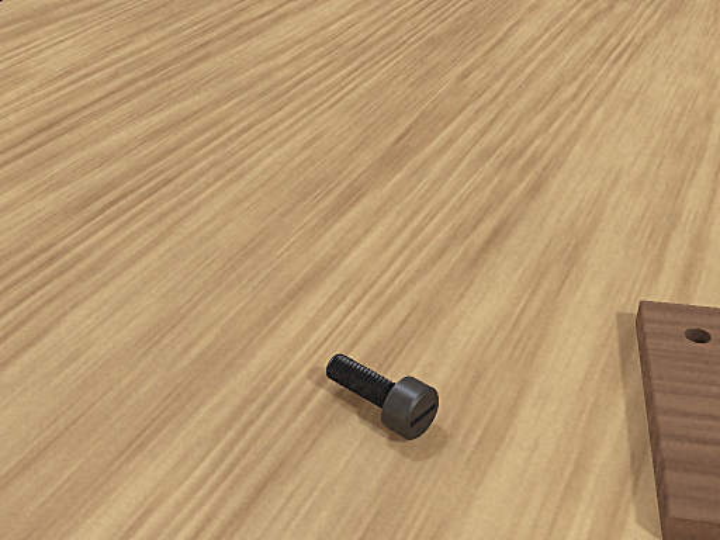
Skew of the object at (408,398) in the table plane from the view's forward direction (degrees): 49°
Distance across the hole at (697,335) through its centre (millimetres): 8 mm
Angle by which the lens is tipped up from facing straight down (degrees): 58°
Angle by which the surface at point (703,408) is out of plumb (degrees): 90°
